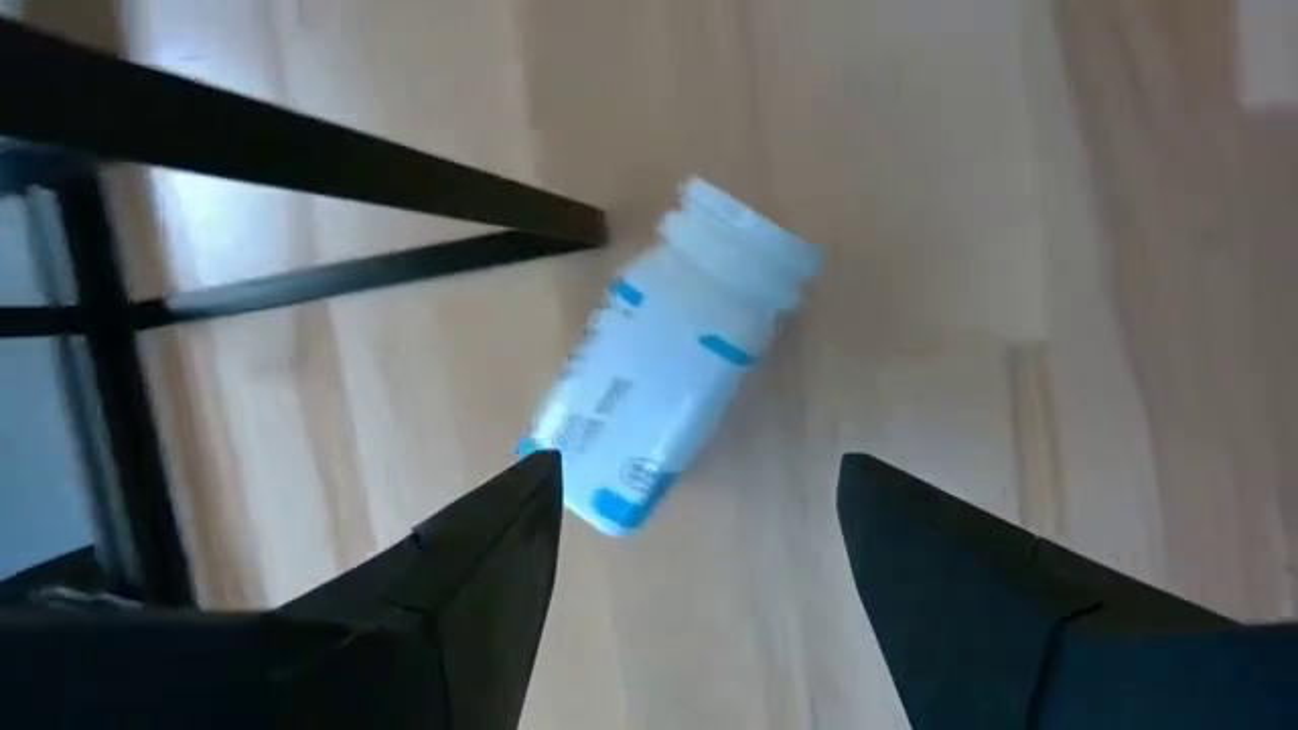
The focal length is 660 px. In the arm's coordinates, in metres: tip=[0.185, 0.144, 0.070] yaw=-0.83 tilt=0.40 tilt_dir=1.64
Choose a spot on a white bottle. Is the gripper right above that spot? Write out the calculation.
White bottle: at (704, 290)
Spot straight below the gripper: (781, 406)
Gap right in the picture ≈ -0.011 m
Gap up in the picture ≈ 0.033 m
Picture right, in the arm's axes = (cos(yaw), sin(yaw)) = (cos(-0.83), sin(-0.83)) = (0.675, -0.738)
Picture up, in the arm's axes = (-sin(yaw), cos(yaw)) = (0.738, 0.675)
Move = gap right × picture right + gap up × picture up = -0.011 × (0.675, -0.738) + 0.033 × (0.738, 0.675) = (0.017, 0.030) m
Goal = tip + move = (0.185, 0.144) + (0.017, 0.030) = (0.202, 0.174) m
Length of the move = √(0.017² + 0.030²) = 0.034 m
Lined up (within 0.02 m)? 0.034 ≥ 0.02, so no
